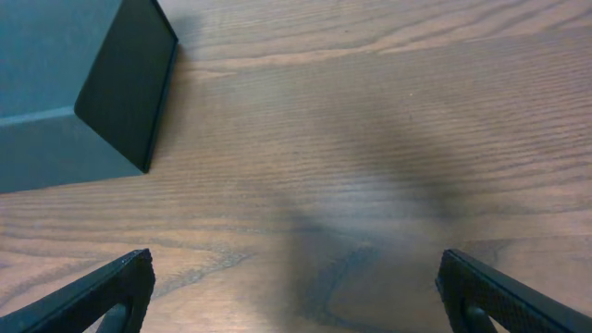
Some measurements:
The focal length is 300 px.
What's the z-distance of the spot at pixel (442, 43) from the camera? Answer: 10.9 inches
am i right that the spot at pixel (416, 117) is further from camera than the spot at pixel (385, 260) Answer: Yes
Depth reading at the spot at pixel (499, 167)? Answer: 8.1 inches
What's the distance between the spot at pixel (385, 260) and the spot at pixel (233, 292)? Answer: 3.9 inches
